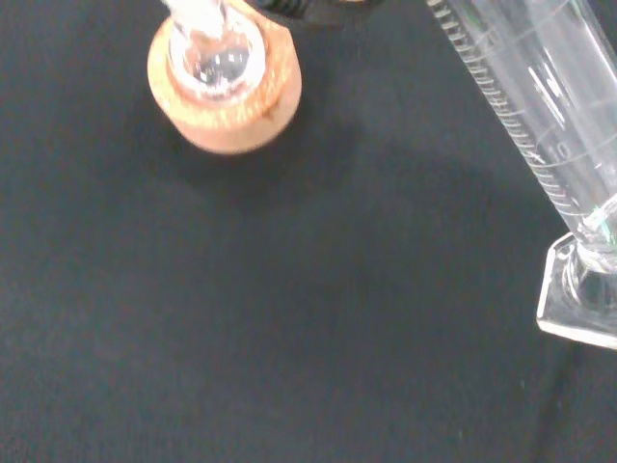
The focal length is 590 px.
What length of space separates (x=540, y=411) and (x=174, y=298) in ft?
0.625

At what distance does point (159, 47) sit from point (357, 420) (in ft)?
0.719

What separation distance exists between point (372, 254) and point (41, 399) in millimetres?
188

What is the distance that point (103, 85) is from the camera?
1.173 feet

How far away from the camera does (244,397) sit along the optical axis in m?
0.296

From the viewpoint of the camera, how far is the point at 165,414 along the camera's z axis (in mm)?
299

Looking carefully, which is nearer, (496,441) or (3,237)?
(496,441)

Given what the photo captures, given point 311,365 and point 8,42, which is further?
point 8,42

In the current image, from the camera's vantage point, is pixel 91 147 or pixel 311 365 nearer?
pixel 311 365

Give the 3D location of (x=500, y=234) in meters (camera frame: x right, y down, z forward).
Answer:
(0.097, 0.001, 0.304)

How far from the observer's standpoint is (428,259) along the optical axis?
0.999ft

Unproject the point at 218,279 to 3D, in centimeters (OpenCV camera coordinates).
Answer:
(-5.0, 2.5, 31.5)

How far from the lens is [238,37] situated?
12.02 inches

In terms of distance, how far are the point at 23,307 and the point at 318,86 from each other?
8.05 inches

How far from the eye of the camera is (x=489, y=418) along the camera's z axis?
0.280 meters

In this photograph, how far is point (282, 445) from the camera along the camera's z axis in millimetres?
288

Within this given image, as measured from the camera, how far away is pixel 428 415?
0.283m
